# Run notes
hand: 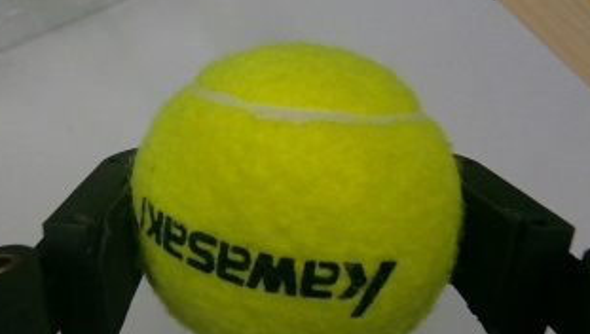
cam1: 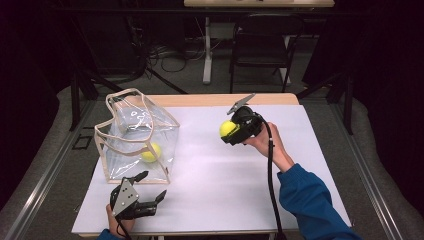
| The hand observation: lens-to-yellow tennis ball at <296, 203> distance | 6 cm |
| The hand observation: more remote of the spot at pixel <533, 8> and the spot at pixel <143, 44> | the spot at pixel <533, 8> |
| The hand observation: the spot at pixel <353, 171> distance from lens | 7 cm |
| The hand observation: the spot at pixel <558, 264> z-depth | 7 cm |
